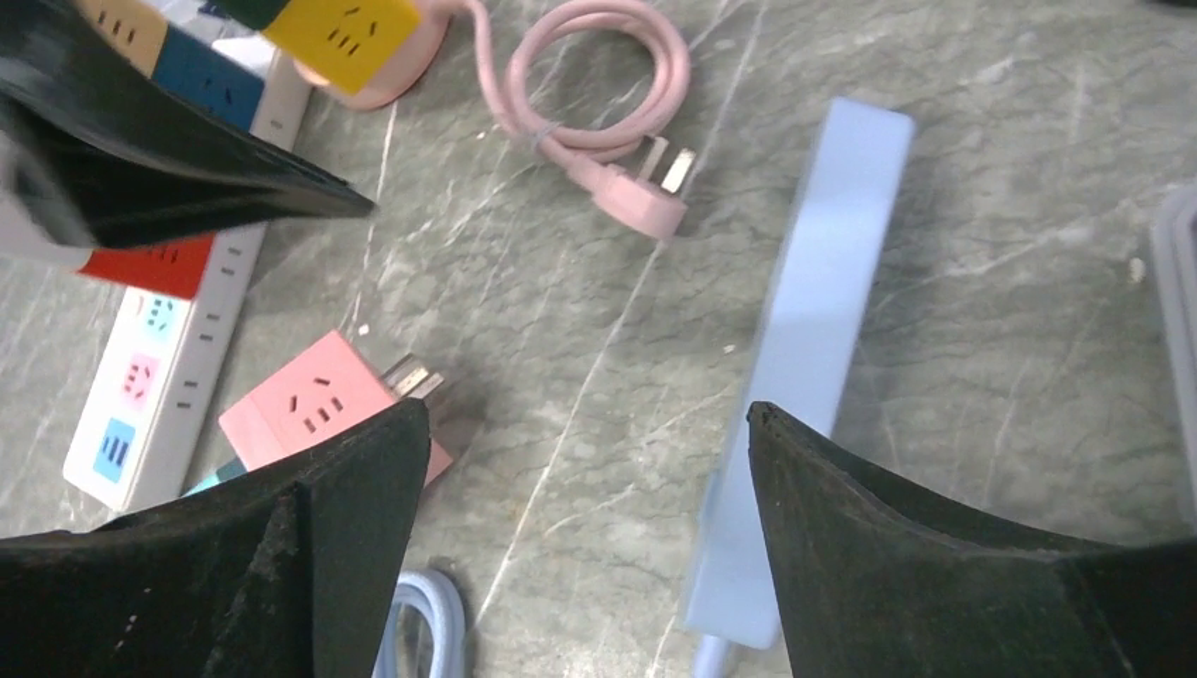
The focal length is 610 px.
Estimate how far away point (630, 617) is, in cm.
23.5
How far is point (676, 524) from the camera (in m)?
0.234
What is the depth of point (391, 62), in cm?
33.0
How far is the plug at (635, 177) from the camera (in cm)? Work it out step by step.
Actual span ~ 3.0 cm
Edges: (609, 165), (679, 198)
Span in pixels = sqrt((679 - 609)**2 + (198 - 165)**2) = 77 px
Depth = focal length * actual span / span in pixels = 610 * 3.0 / 77 = 23.8 cm
